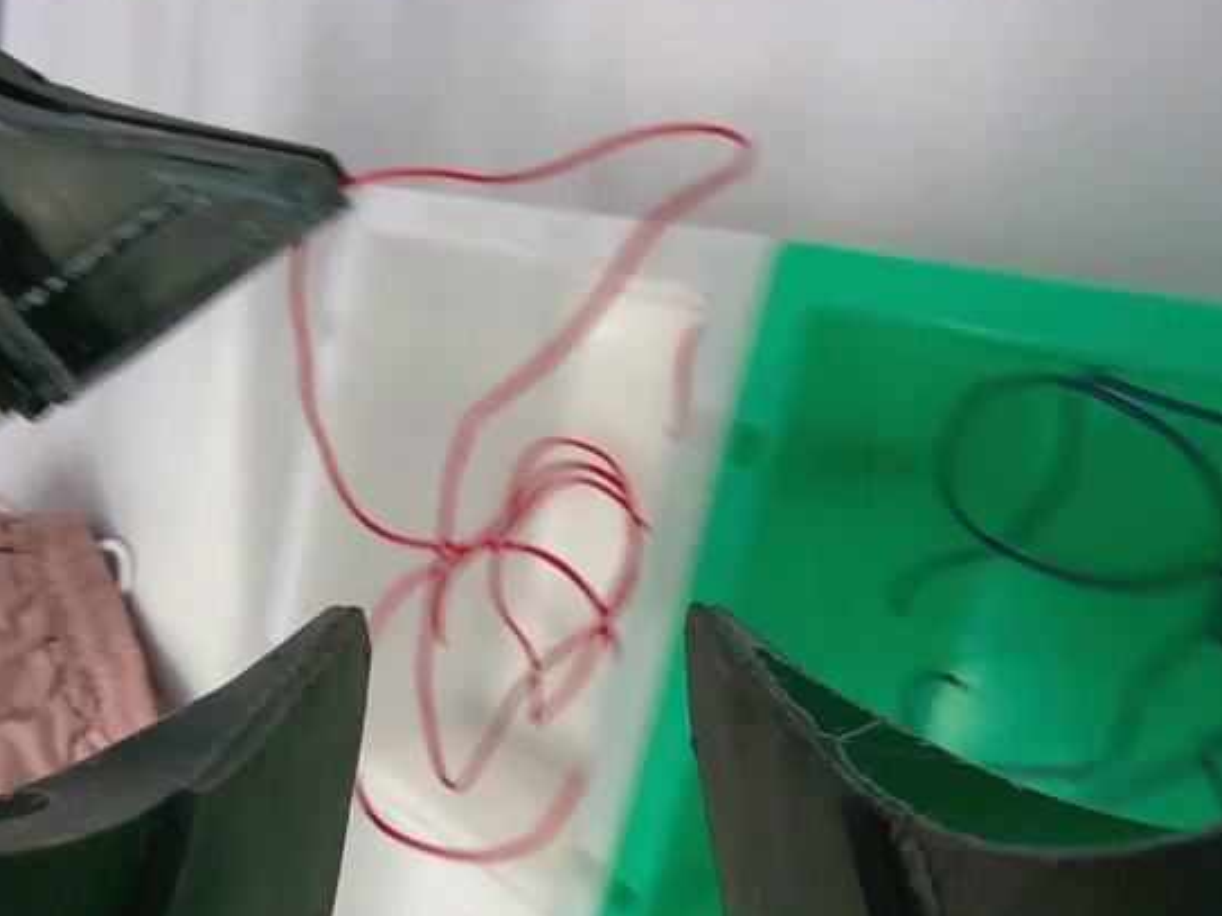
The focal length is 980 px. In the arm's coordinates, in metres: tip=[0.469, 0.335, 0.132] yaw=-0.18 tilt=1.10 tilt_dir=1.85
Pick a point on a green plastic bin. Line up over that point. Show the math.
Green plastic bin: at (1101, 509)
Where the gripper would land: (838, 594)
Offset right in the image: about 0.059 m
Offset up in the image: about 0.019 m
Image right, in the arm's axes = (cos(yaw), sin(yaw)) = (cos(-0.18), sin(-0.18)) = (0.984, -0.179)
Image up, in the arm's axes = (-sin(yaw), cos(yaw)) = (0.179, 0.984)
Move = offset right * image right + offset up * image up = 0.059 * (0.984, -0.179) + 0.019 * (0.179, 0.984) = (0.061, 0.008) m
Goal = tip + move = (0.469, 0.335) + (0.061, 0.008) = (0.530, 0.343) m
Distance to move = sqrt(0.061^2 + 0.008^2) = 0.062 m
Lined up already (within 0.02 m)? 0.062 >= 0.02, so no
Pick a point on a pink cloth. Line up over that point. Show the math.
Pink cloth: at (1, 660)
Where the gripper would land: (838, 594)
Offset right in the image: about -0.382 m
Offset up in the image: about -0.040 m
Image right, in the arm's axes = (cos(yaw), sin(yaw)) = (cos(-0.18), sin(-0.18)) = (0.984, -0.179)
Image up, in the arm's axes = (-sin(yaw), cos(yaw)) = (0.179, 0.984)
Move = offset right * image right + offset up * image up = -0.382 * (0.984, -0.179) + (-0.040) * (0.179, 0.984) = (-0.383, 0.029) m
Goal = tip + move = (0.469, 0.335) + (-0.383, 0.029) = (0.086, 0.364) m
Distance to move = sqrt((-0.383)^2 + 0.029^2) = 0.384 m
Lined up already (within 0.02 m)? 0.384 >= 0.02, so no
